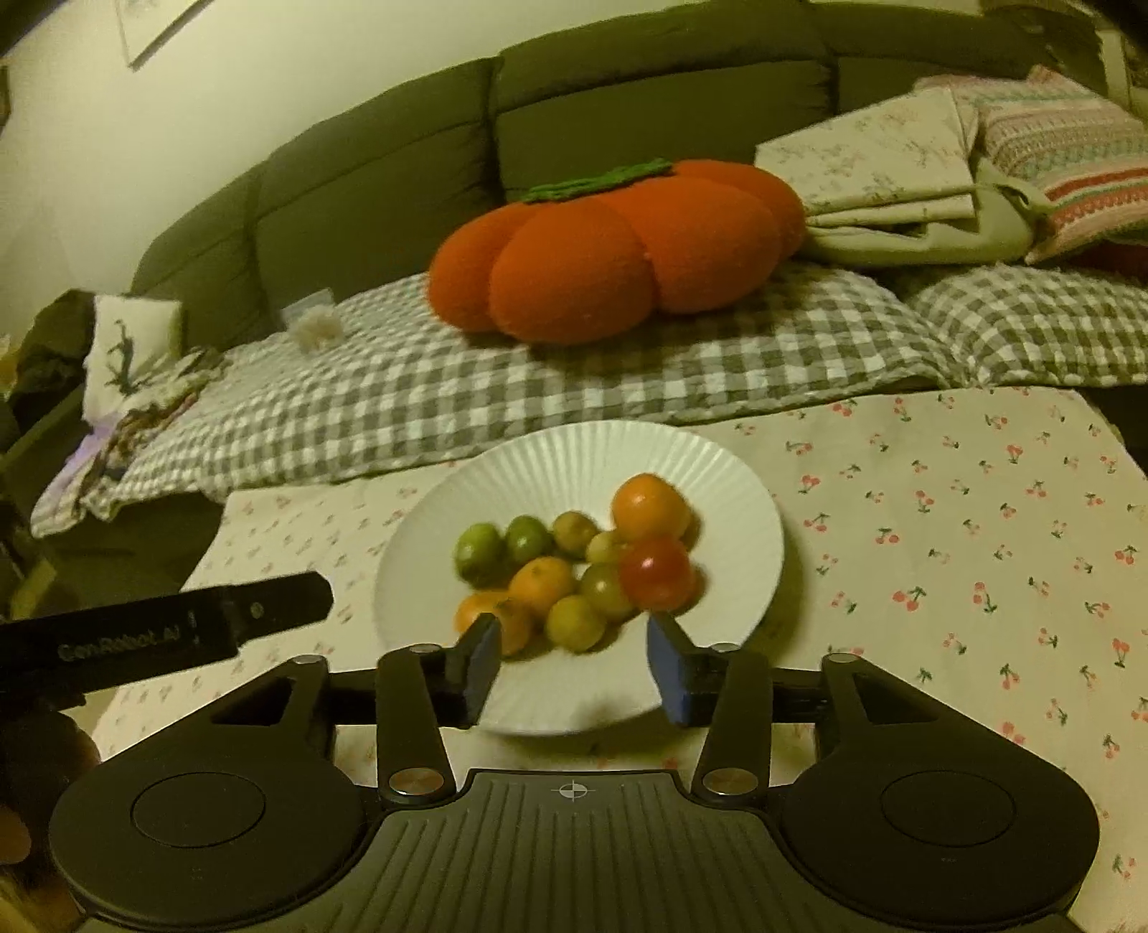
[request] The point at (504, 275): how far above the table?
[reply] Roughly 128 millimetres.
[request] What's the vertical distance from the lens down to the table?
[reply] Roughly 217 millimetres.
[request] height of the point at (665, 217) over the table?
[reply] Roughly 141 millimetres.
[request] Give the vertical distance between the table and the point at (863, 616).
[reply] Roughly 0 millimetres.
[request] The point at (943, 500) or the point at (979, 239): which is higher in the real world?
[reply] The point at (979, 239).
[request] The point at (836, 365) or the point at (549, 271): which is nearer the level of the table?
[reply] The point at (836, 365).
